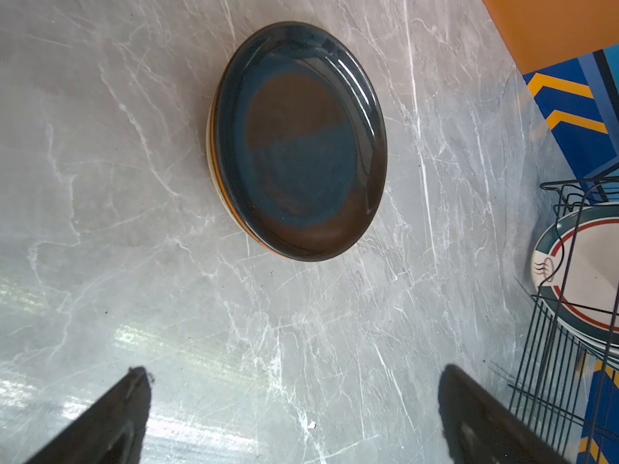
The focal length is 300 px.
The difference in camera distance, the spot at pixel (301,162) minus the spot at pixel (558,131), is -0.328 m.
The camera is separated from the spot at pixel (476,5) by 0.375 m.
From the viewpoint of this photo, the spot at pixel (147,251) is 0.190 m away.
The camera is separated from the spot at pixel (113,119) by 0.174 m.
